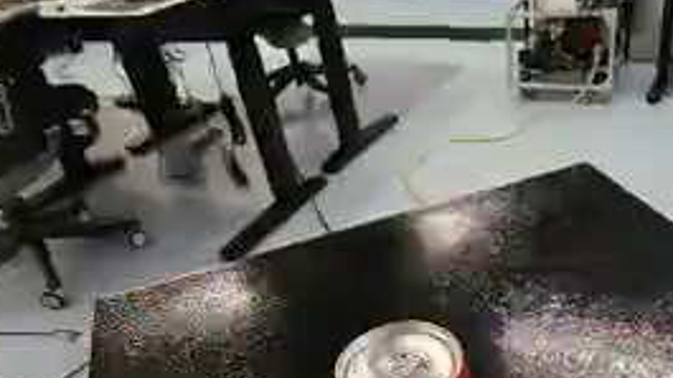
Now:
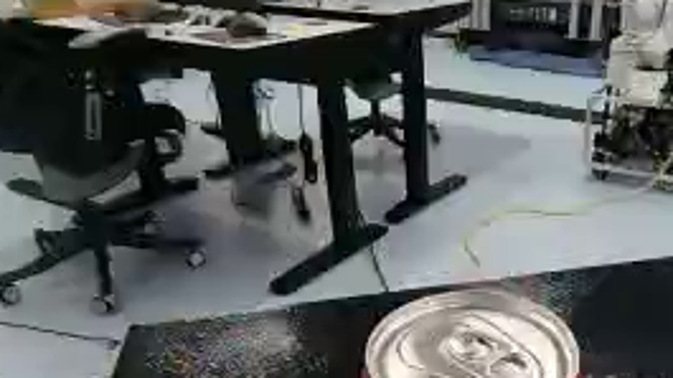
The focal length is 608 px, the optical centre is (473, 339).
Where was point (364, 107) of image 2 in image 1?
[281, 57]
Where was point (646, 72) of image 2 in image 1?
out of view
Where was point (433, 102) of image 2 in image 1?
[350, 41]
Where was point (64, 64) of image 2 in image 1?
out of view
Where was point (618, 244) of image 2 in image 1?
[554, 161]
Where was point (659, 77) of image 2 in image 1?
out of view
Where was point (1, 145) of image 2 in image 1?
out of view
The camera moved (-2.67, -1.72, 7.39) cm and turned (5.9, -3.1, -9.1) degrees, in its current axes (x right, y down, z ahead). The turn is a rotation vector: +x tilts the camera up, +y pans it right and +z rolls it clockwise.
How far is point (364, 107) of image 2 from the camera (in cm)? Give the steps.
Match in image 1: (281, 57)
Lens distortion: small
Corrected for the turn = (281, 57) rotated by (-5.9, 3.1, 9.1) degrees = (363, 110)
Parallax in y = 110 - 107 = 3 px, too small to triangulate
Depth by eye ~ 381.9 cm
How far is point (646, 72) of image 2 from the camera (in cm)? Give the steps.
Match in image 1: out of view, so can't triangulate
Depth by eye ~ 264.3 cm
